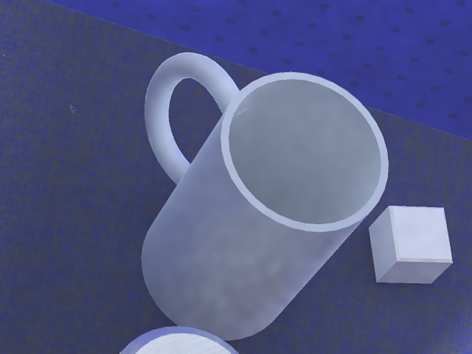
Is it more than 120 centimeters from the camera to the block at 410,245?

No.

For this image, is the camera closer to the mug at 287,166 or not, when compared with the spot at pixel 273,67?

Yes.

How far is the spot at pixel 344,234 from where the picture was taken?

~65.7 centimeters.

